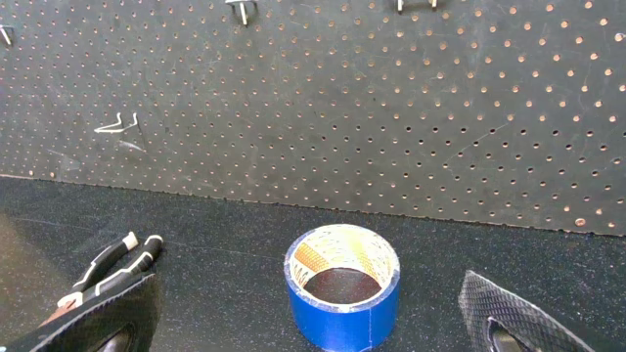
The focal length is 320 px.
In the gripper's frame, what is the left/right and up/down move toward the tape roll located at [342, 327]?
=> right by 0.020 metres, down by 0.123 metres
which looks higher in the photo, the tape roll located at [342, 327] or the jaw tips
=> the jaw tips
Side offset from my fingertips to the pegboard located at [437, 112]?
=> right by 0.122 metres
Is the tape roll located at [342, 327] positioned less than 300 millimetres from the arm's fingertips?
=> yes
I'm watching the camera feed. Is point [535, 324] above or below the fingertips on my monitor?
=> below
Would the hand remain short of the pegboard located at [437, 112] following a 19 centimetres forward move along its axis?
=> yes
